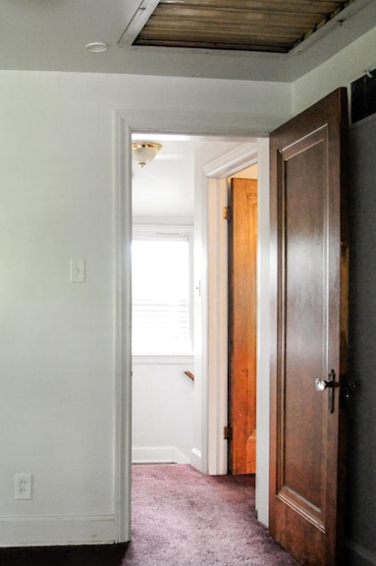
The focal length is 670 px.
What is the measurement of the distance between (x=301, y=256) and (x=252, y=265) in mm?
1753

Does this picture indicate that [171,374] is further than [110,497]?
Yes

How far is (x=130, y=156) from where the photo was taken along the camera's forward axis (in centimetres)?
344

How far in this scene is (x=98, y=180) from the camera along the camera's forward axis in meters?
3.42

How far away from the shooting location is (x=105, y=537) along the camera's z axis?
338 centimetres

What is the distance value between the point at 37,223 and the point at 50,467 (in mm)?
1218

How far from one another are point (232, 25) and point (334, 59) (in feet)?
2.09

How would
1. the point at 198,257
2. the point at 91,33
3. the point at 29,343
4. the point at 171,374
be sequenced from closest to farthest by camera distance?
the point at 91,33 → the point at 29,343 → the point at 198,257 → the point at 171,374

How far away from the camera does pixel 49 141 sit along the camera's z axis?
134 inches

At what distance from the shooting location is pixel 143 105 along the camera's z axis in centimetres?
345

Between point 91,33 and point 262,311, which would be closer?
point 91,33

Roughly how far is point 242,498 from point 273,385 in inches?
42.8

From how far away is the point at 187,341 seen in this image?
23.6 feet

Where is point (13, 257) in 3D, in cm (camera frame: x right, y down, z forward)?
(-88, -13, 337)

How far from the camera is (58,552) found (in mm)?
3260

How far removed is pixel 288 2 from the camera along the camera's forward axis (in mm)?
2537

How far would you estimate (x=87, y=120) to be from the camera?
3422mm

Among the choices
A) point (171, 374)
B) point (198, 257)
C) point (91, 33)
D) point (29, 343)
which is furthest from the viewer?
point (171, 374)

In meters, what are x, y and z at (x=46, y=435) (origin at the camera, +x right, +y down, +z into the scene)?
(-0.71, 0.76, 3.37)

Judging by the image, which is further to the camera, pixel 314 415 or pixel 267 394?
pixel 267 394

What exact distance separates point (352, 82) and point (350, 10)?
41cm

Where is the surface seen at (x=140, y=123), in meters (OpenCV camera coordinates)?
(-0.24, -0.82, 3.43)

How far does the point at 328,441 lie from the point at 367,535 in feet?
1.45
